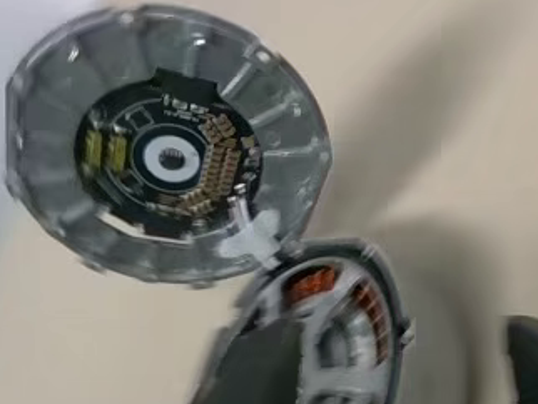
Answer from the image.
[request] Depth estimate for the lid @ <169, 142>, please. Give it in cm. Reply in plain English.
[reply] Relative to the camera, the lid @ <169, 142> sits at a depth of 18.7cm.
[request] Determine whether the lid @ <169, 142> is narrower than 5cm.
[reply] no
